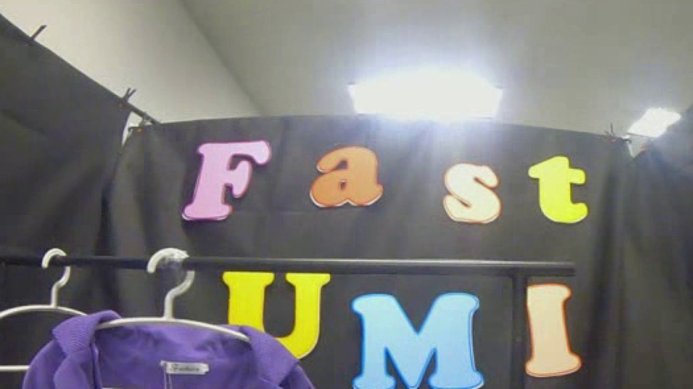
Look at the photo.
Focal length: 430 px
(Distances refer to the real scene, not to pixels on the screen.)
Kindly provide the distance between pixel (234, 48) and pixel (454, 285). About 2.83 m.
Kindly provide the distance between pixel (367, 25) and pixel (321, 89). About 0.98 m.
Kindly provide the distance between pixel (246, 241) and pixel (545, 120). About 3.31 m.
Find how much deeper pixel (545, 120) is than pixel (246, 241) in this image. About 2.32 m.
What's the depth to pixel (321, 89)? About 3.71 m.
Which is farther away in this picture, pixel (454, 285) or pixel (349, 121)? Pixel (349, 121).
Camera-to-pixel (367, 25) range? About 2.84 m.
